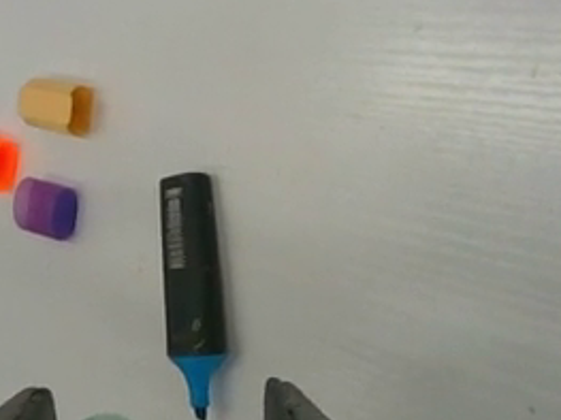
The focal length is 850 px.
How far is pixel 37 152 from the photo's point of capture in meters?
0.415

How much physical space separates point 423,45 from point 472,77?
0.82 inches

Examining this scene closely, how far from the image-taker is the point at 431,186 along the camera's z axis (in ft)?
0.909

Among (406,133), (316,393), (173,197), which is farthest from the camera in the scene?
(173,197)

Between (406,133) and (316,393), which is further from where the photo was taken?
(316,393)

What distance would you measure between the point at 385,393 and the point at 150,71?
0.169m

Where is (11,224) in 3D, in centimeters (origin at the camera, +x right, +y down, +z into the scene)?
(-14.0, 0.8, 43.0)

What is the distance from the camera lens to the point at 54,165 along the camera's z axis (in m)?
0.406

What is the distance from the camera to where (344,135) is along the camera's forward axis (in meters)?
0.298

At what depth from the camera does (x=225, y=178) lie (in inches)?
13.15

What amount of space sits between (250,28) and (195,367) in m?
0.132

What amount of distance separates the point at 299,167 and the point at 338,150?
1.7 cm

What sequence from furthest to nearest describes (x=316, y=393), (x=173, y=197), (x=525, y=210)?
(x=173, y=197) → (x=316, y=393) → (x=525, y=210)

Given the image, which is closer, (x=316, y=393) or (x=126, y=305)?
(x=316, y=393)

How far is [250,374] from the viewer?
325mm

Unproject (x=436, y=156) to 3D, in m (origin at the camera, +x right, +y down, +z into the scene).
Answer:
(0.048, -0.016, 0.276)

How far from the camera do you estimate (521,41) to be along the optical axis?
25.9cm

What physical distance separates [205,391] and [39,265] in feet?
0.436

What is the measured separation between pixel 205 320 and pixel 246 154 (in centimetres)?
6.6

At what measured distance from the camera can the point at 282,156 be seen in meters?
0.316

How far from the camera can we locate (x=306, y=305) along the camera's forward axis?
0.308 metres

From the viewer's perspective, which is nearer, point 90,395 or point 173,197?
point 173,197

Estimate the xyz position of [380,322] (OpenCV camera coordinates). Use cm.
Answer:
(3.3, 3.8, 28.8)
